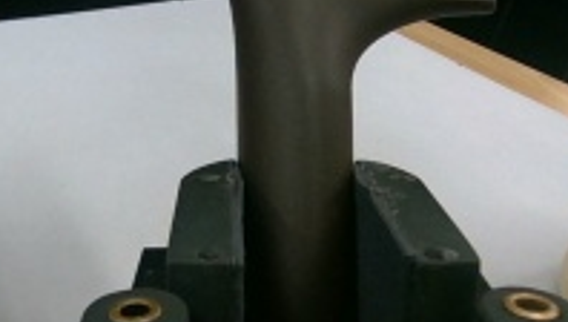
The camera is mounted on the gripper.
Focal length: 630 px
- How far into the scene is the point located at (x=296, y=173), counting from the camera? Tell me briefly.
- About 9.1 cm.
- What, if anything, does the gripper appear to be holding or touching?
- The gripper appears to be holding a smooth, dark grey-brown object with a straight shaft that curves out to the right at the top.
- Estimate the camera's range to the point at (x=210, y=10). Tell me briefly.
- The depth is 53.2 cm.
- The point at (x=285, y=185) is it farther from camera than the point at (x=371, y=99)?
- nope
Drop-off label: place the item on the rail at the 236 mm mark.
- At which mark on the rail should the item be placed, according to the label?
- The 236 mm mark
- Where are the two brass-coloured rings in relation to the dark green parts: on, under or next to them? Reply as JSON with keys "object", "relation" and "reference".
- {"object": "brass-coloured rings", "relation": "on", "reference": "dark green parts"}
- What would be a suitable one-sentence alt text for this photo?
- A dark, smooth object with a curved arm at the top stands between two dark green gripper jaws, with a white surface behind.
